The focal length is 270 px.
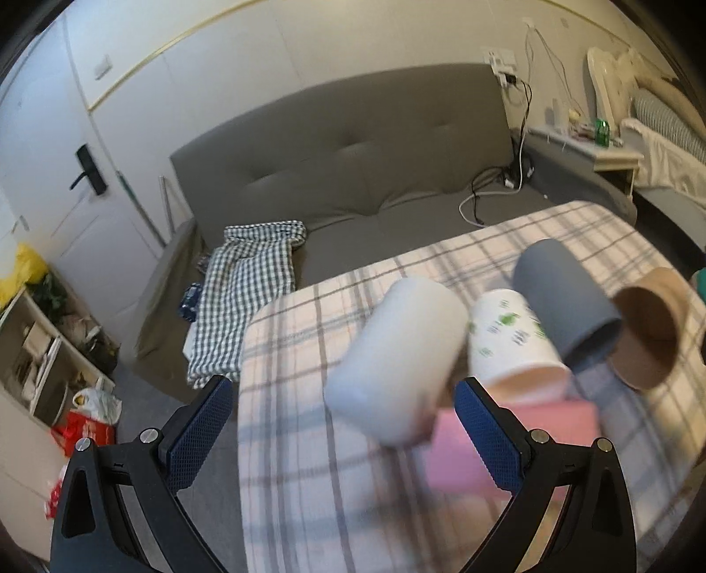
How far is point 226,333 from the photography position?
1.922 feet

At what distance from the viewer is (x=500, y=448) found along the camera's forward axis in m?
0.066

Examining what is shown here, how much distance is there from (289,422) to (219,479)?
731 millimetres

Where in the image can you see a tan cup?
(647, 326)

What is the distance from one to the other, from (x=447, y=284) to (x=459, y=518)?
21.7 cm

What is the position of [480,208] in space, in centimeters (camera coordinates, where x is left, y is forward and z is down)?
(-40.2, 69.2, -27.3)

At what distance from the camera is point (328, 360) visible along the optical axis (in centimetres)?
24.2

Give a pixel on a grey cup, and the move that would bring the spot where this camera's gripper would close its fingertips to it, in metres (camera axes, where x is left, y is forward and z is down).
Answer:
(567, 300), offset (-0.155, 0.010, -0.036)

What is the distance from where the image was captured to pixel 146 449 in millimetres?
55

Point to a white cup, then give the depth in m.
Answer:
(397, 357), 0.149 m

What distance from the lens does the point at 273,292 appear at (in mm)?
630

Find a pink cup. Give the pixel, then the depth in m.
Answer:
(455, 457), 0.114 m

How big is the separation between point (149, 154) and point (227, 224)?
1.487 feet

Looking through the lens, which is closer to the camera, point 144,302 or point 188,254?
point 144,302

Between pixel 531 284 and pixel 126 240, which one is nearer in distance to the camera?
pixel 531 284

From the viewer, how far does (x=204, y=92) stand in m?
0.613

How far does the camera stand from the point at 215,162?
0.715 m

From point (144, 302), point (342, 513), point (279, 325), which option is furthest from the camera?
point (144, 302)

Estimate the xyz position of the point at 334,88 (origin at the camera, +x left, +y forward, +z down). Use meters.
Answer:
(0.026, 0.619, -0.628)

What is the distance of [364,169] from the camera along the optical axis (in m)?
0.761

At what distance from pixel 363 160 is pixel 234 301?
55.3 cm
